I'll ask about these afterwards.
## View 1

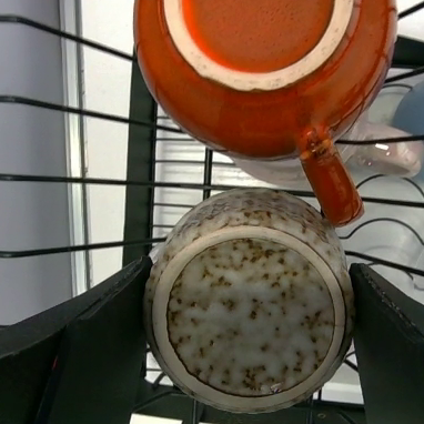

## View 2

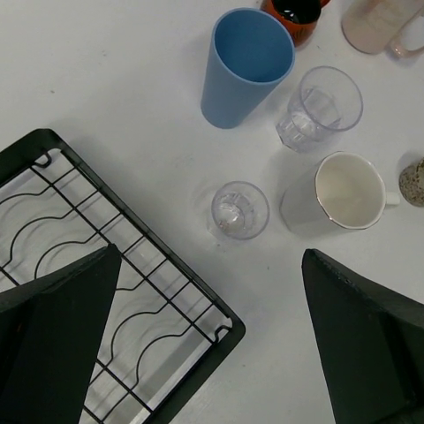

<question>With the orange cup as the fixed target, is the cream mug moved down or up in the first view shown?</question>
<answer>Up</answer>
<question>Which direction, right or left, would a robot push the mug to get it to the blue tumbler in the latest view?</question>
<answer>Left</answer>
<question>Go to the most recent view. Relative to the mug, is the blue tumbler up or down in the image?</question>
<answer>Up</answer>
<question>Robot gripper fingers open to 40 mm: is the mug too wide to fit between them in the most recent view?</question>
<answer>Yes</answer>
